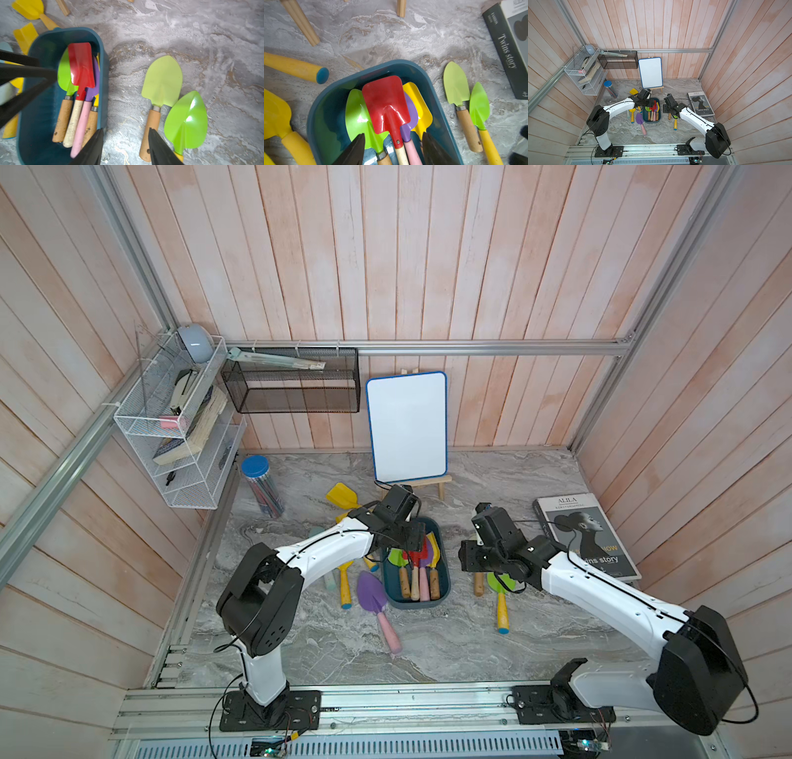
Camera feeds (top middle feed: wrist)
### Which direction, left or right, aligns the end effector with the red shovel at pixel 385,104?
Left.

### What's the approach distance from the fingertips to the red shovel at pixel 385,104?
Around 0.063m.

